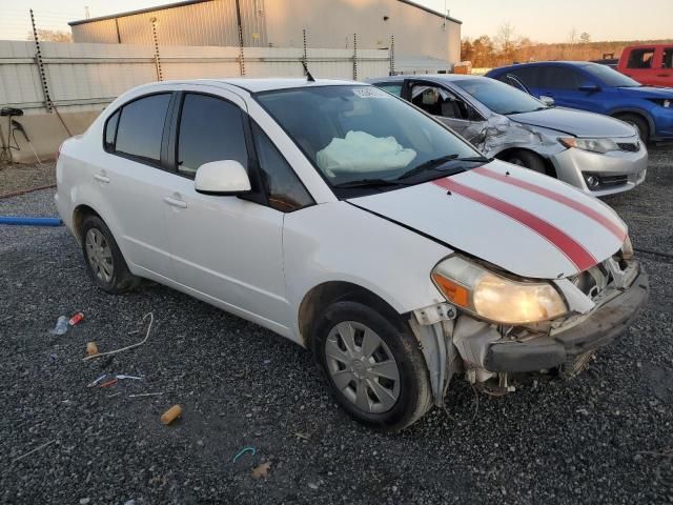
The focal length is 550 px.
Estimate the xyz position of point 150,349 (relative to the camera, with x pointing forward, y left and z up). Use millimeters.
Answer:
(3668, 1233, -646)

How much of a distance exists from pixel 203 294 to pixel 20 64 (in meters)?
10.7

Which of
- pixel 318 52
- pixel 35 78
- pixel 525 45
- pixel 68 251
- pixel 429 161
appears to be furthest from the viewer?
pixel 525 45

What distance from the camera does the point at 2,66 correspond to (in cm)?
1116

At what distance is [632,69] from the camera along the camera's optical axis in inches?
522

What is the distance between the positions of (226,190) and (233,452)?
1.31 metres

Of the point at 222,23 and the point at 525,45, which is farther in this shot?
the point at 525,45

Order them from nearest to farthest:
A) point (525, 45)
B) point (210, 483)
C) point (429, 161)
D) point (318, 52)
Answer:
1. point (210, 483)
2. point (429, 161)
3. point (318, 52)
4. point (525, 45)

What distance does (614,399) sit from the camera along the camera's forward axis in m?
2.90

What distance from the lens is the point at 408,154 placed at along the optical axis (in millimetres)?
3307

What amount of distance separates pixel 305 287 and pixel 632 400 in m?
1.81

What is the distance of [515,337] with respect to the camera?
2367 millimetres

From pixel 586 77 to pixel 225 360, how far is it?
913 centimetres

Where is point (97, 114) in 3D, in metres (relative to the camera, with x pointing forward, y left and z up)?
(12.87, 5.57, 3.22)

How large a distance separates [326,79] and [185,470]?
2.69m

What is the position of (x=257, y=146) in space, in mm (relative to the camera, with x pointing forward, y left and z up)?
(3070, 441, 588)

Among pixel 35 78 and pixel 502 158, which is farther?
pixel 35 78

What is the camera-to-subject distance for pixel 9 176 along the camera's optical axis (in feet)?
32.7

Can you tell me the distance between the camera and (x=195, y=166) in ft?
11.2

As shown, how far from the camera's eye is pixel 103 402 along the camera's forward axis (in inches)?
122

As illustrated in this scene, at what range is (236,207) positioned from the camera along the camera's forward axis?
308 cm

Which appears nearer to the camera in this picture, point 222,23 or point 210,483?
point 210,483

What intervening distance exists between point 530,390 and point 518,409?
198mm
